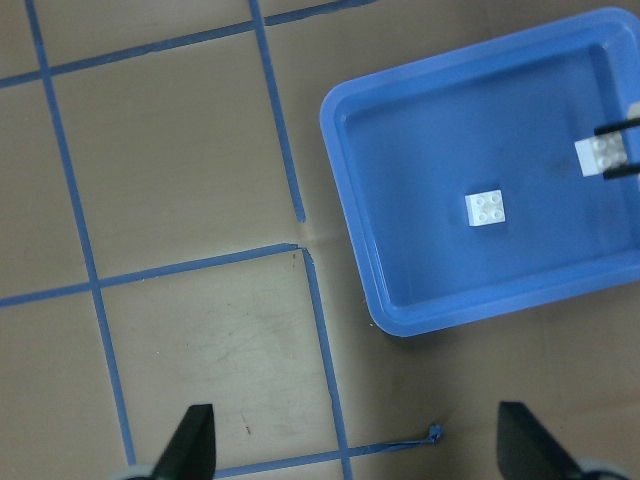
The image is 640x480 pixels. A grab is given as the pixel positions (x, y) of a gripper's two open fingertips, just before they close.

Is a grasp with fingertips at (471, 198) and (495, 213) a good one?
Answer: No

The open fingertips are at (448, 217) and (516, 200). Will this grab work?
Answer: Yes

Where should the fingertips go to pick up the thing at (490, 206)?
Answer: [[456, 213], [508, 203]]

